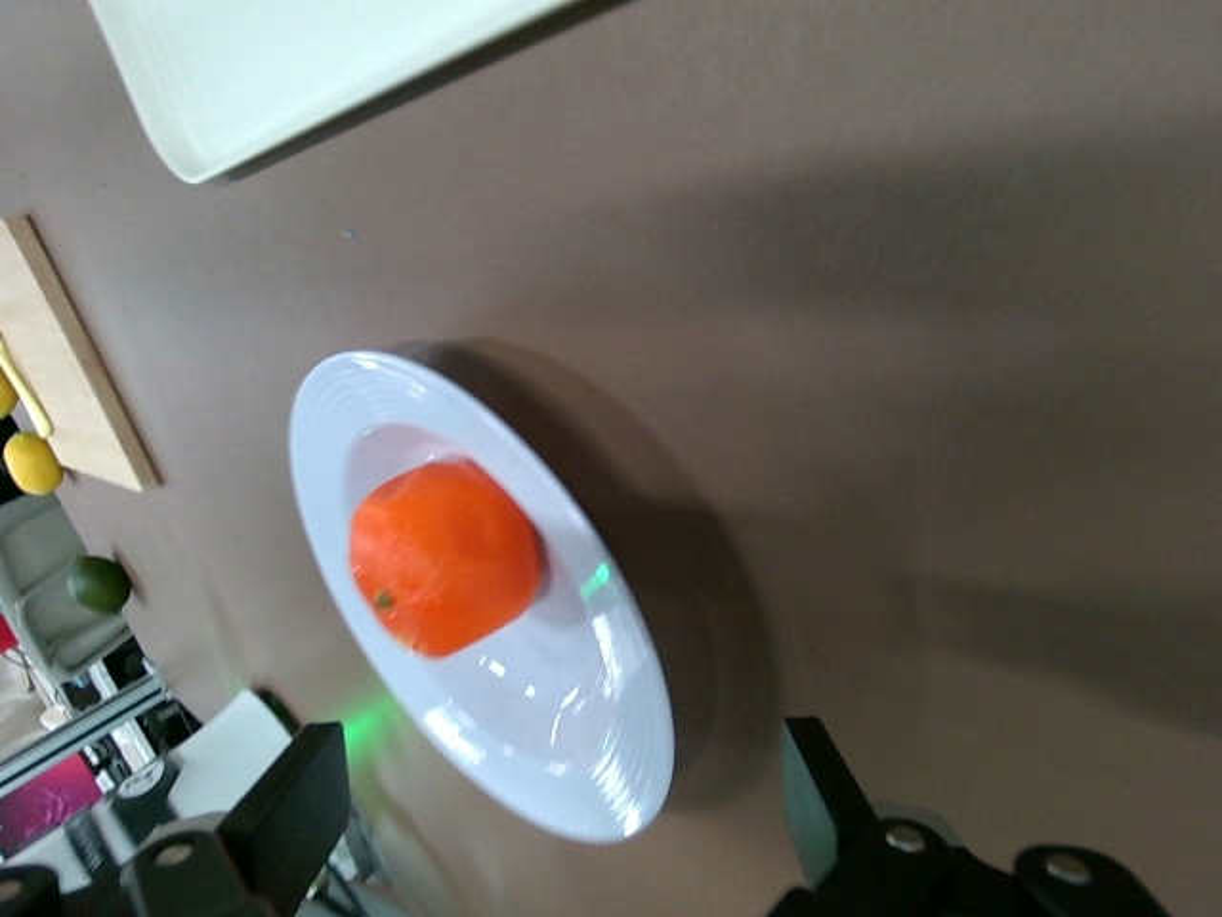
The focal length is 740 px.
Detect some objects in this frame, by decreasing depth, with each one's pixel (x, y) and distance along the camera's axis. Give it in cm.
1. green avocado: [98, 583]; 96.4 cm
2. yellow lemon: [31, 461]; 90.6 cm
3. wooden cutting board: [42, 331]; 62.6 cm
4. white rectangular tray: [214, 86]; 31.0 cm
5. white oval plate: [562, 715]; 30.8 cm
6. orange persimmon: [442, 554]; 25.8 cm

